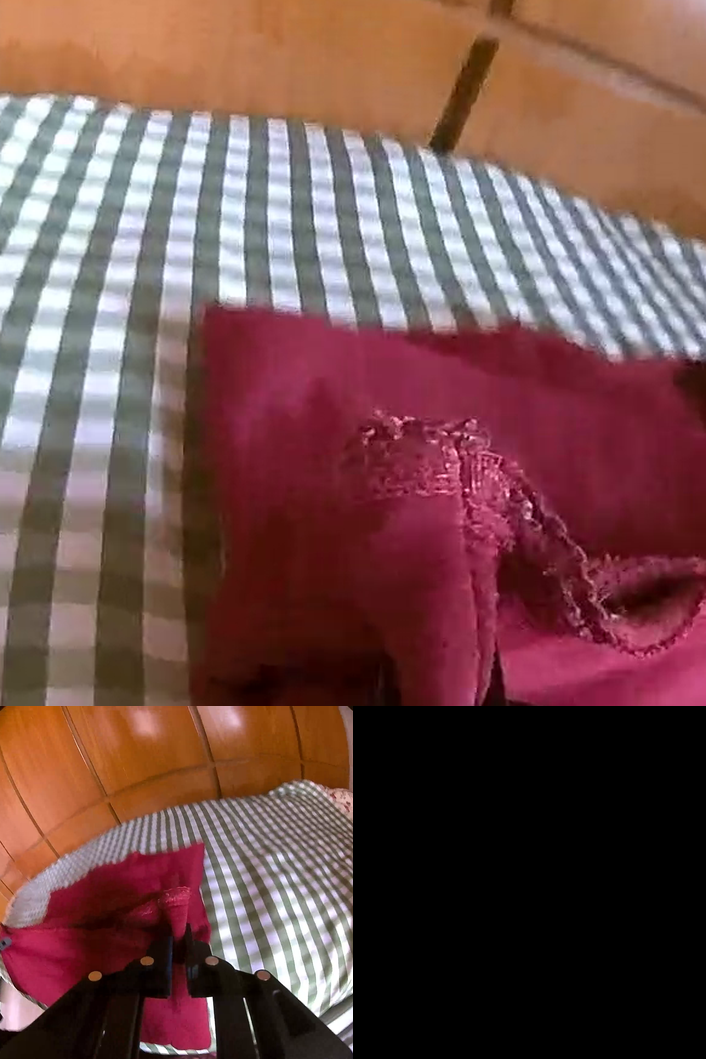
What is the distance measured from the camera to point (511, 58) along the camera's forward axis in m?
0.571

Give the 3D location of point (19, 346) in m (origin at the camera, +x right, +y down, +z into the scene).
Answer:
(-0.142, -0.007, 0.296)

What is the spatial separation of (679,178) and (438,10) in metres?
0.282

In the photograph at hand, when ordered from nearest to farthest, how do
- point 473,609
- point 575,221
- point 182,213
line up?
point 473,609, point 182,213, point 575,221

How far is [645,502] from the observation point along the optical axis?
29.4 centimetres

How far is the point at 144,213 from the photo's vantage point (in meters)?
0.416

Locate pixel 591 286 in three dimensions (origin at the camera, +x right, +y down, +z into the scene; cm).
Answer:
(16.7, -5.0, 50.8)

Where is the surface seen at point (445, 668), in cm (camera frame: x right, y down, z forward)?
(1.2, 4.3, 9.6)

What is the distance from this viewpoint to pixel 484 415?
0.304 m

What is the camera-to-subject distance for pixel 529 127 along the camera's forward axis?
0.608 meters

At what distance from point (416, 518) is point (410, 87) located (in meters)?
0.520

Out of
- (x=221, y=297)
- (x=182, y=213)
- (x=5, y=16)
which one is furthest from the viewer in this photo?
(x=5, y=16)

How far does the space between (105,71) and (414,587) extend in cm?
54.1

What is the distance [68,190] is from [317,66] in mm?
239

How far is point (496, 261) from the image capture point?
1.608 feet

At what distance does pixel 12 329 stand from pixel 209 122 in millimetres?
273

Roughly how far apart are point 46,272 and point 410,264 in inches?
8.44

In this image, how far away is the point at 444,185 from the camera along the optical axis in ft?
1.783

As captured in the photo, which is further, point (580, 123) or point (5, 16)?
point (580, 123)

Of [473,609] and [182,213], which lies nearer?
[473,609]

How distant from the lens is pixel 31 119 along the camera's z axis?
45.5 cm

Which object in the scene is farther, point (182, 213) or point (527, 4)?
point (527, 4)

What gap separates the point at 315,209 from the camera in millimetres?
471
